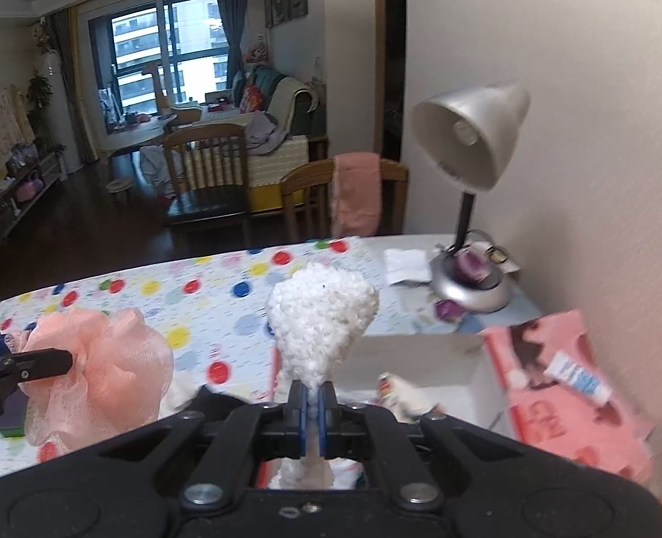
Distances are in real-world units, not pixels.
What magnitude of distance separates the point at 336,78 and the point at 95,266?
192.1 cm

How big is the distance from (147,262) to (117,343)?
2129 mm

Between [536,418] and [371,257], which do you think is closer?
[536,418]

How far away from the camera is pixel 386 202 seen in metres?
1.313

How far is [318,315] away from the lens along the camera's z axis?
0.509ft

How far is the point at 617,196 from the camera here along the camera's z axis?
0.456 meters

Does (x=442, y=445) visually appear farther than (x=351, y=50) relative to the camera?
No

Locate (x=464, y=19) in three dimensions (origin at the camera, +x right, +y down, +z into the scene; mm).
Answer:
(334, -623, 705)

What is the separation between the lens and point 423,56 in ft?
3.062

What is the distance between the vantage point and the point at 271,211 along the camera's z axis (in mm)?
2157

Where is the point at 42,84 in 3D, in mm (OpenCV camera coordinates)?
(-3369, -2336, 2915)

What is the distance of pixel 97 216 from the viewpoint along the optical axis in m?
2.690

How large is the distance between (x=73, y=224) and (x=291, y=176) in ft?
8.424

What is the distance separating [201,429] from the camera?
0.082m

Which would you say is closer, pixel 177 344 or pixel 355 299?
pixel 355 299

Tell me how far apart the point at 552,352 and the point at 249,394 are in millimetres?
487

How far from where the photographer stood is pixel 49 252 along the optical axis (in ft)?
7.380

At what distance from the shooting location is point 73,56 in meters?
3.156

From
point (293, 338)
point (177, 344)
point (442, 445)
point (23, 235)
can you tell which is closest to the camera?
point (442, 445)

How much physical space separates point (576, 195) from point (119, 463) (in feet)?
2.362

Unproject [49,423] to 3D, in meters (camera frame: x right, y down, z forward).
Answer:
(-0.168, 0.088, 0.155)

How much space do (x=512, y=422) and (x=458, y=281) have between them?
1.123ft

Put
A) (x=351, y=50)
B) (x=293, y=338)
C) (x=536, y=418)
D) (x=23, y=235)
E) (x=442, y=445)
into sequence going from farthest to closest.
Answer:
(x=23, y=235), (x=351, y=50), (x=536, y=418), (x=293, y=338), (x=442, y=445)
